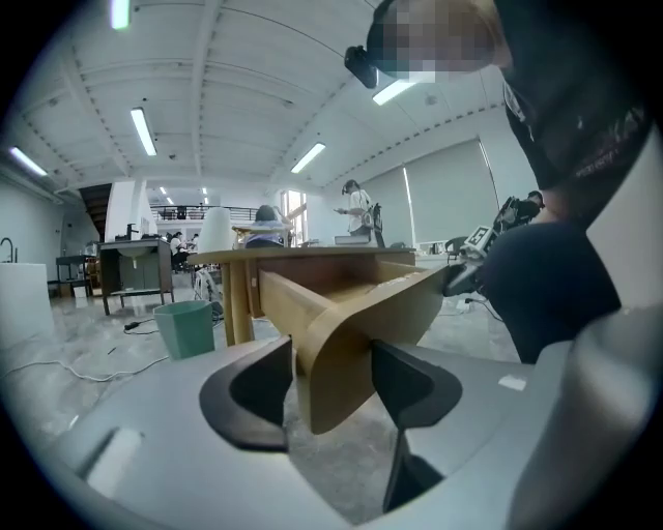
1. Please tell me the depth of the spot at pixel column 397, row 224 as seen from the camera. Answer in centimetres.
About 353.7 cm from the camera.
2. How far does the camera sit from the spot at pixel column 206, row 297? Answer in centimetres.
101.2 cm.
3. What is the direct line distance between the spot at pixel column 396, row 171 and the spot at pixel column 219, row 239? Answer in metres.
About 4.214 m apart.
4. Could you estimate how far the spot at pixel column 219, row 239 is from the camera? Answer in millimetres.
The depth is 301 mm.
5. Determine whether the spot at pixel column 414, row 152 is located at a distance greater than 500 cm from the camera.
No.
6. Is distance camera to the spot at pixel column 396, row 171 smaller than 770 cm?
Yes.
